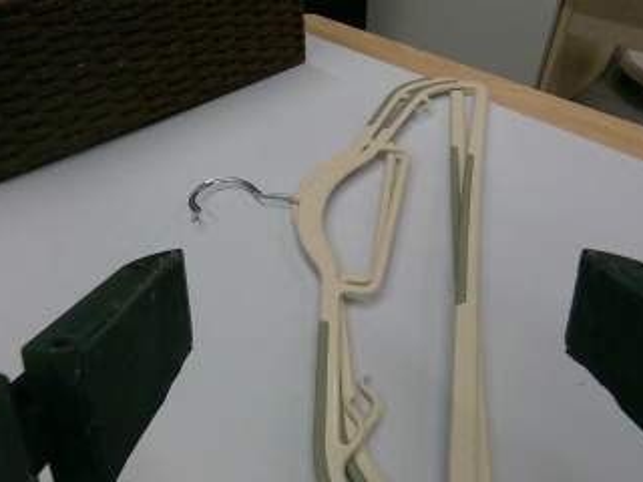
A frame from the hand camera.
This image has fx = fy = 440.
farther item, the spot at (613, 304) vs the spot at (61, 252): The spot at (61, 252)
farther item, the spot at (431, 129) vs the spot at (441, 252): The spot at (431, 129)
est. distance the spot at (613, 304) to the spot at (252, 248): 242 mm
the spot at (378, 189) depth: 337 mm
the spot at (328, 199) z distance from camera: 328 mm
